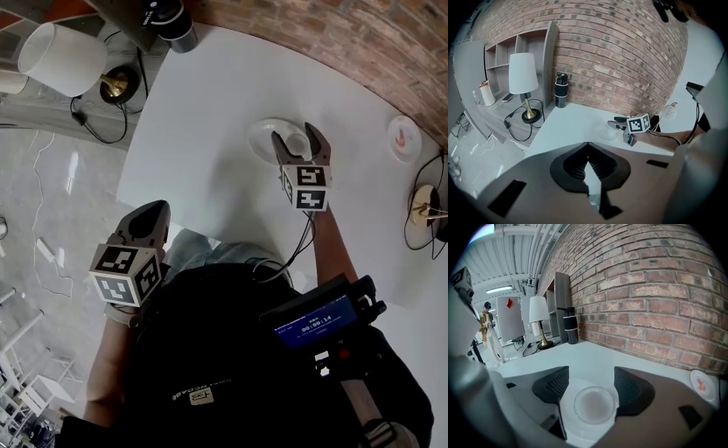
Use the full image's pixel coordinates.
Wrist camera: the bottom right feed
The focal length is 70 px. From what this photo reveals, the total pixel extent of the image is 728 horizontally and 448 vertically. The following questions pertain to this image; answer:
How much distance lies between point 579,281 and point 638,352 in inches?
22.83

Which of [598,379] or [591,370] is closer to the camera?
[598,379]

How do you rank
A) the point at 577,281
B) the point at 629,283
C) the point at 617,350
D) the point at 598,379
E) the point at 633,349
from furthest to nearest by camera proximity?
the point at 577,281, the point at 617,350, the point at 633,349, the point at 629,283, the point at 598,379

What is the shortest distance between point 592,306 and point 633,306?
0.770 feet

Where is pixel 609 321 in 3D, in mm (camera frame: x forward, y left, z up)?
(332, -103, 73)

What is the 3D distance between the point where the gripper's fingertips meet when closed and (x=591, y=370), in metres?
0.141

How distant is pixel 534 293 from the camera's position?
8.673 ft

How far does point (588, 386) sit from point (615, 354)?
0.208 m

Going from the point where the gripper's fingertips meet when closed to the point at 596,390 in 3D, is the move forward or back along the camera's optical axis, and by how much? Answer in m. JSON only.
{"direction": "forward", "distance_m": 0.035}

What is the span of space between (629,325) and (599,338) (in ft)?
0.627

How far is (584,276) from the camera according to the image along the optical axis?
358 mm

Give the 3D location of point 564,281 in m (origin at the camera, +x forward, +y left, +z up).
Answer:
(0.445, 0.212, 0.458)

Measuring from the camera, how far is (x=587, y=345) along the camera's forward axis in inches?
16.90

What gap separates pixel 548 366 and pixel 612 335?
1.131 feet

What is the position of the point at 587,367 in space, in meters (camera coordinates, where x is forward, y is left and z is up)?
(0.240, 0.010, -0.125)

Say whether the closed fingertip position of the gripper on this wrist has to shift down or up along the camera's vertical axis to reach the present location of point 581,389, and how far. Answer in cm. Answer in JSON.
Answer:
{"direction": "down", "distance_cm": 9.4}

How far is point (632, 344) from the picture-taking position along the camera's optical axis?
0.899 feet

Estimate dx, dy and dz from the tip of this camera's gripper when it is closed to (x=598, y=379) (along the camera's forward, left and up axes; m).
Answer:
(0.080, -0.037, -0.086)

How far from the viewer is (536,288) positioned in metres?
2.323

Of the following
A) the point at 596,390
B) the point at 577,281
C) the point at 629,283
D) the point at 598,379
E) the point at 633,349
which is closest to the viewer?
the point at 596,390

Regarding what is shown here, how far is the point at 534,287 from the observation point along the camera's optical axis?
83.33 inches

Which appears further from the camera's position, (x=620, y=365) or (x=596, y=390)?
(x=620, y=365)

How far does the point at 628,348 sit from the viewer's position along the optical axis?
0.950 feet

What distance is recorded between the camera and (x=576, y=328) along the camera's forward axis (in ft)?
1.451

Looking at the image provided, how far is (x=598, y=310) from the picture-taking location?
364 millimetres

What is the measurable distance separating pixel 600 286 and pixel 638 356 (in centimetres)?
40.5

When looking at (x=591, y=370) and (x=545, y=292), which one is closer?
(x=591, y=370)
